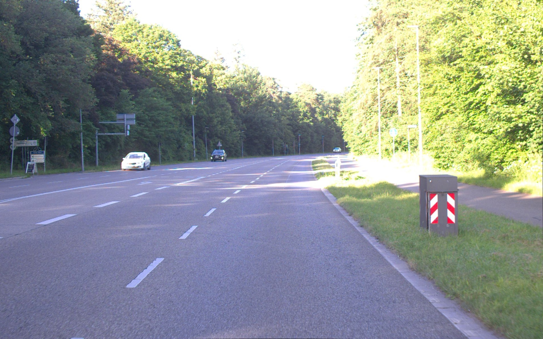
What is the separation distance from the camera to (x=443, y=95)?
50.6m

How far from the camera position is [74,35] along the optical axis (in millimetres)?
78550

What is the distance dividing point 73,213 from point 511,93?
21.3 m

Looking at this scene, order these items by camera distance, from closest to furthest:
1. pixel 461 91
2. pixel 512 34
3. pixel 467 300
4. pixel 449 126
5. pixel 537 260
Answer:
pixel 467 300 → pixel 537 260 → pixel 512 34 → pixel 461 91 → pixel 449 126

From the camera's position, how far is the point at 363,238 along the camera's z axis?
17.4m

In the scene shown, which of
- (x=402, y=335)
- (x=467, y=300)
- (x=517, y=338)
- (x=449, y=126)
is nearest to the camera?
(x=517, y=338)

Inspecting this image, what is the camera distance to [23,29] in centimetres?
6465

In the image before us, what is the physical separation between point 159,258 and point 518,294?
568 centimetres

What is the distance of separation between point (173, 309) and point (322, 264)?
161 inches

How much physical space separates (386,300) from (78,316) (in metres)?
3.18

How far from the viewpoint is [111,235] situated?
17475 millimetres

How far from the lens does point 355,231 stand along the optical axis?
18.8 m

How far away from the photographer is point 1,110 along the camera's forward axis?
7021cm

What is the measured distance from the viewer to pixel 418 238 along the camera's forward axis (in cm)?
1574

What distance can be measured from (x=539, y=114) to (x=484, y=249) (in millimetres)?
22680

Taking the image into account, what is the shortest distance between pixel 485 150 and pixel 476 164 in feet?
25.4

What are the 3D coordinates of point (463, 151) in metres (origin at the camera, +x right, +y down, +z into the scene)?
(9.36, -0.70, 46.89)

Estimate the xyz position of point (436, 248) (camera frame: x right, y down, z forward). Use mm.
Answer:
(2459, 1211, 14309)

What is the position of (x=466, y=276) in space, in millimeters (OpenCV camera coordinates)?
(2279, 1274, 11224)

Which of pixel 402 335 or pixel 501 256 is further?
pixel 501 256

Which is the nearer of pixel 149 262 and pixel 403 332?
pixel 403 332

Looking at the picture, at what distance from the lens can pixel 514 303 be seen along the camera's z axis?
9057 millimetres

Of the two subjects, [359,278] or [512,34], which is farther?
[512,34]
